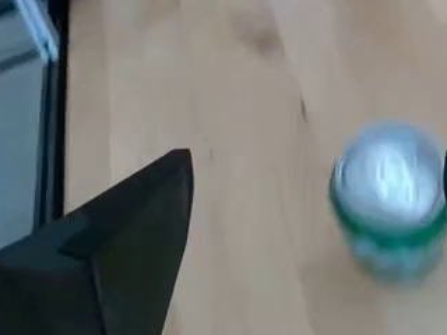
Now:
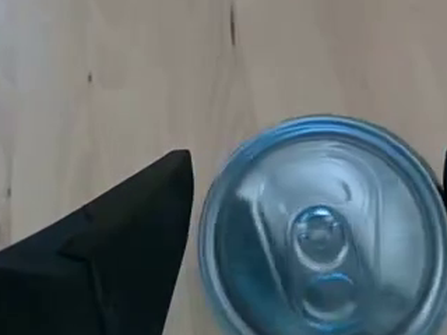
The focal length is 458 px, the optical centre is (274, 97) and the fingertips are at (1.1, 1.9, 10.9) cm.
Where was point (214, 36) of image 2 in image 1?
[291, 118]
